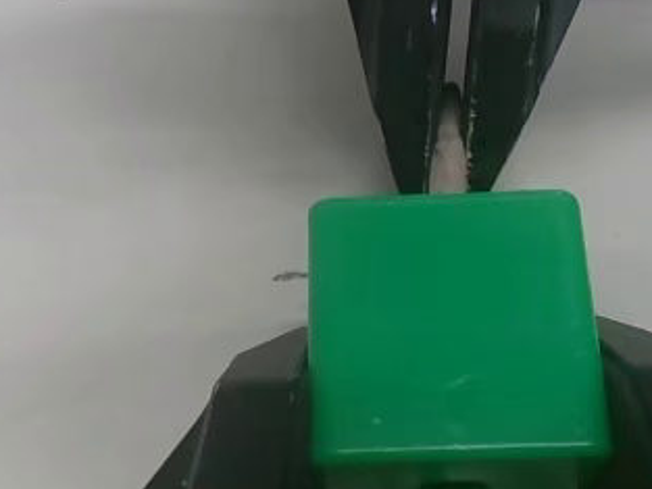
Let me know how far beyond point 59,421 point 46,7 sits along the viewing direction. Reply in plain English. Point 46,7 is 4.2cm farther back.
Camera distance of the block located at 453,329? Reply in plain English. Looks like 7.9cm.
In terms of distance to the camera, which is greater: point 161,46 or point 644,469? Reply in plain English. Point 161,46 is farther.
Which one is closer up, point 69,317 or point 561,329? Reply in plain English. point 561,329
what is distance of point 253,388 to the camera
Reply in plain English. Point 253,388 sits about 7.4cm away.
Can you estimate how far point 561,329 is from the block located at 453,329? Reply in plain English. Somewhere around 1.0cm.
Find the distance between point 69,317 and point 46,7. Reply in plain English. It's about 6.2cm.
